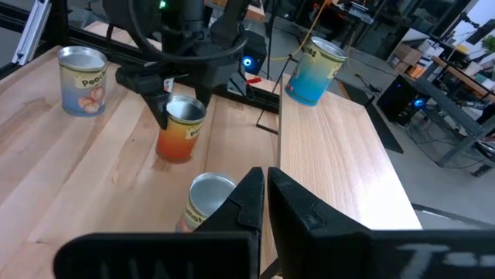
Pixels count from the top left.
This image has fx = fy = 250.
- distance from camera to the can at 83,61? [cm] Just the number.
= 39.6
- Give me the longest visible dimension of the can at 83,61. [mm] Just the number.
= 114
